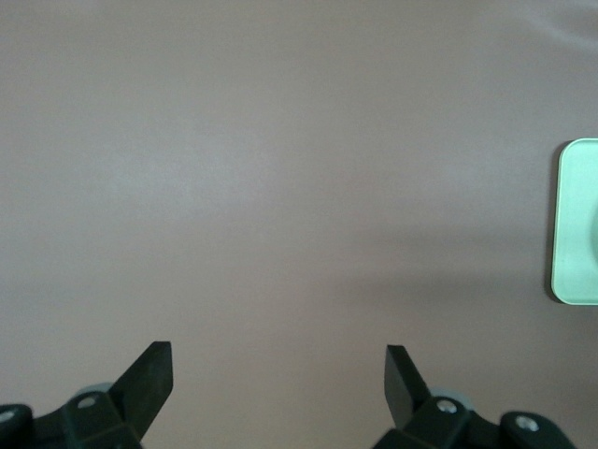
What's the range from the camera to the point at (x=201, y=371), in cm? Depth: 61.2 centimeters.
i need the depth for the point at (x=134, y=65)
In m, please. 0.577 meters from the camera.
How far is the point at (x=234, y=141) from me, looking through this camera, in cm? 58.3 centimeters from the camera.
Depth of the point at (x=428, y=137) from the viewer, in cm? I'd say 57.7 centimeters.
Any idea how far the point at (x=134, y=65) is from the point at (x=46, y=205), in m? About 0.272 meters.
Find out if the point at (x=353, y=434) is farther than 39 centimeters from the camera yep
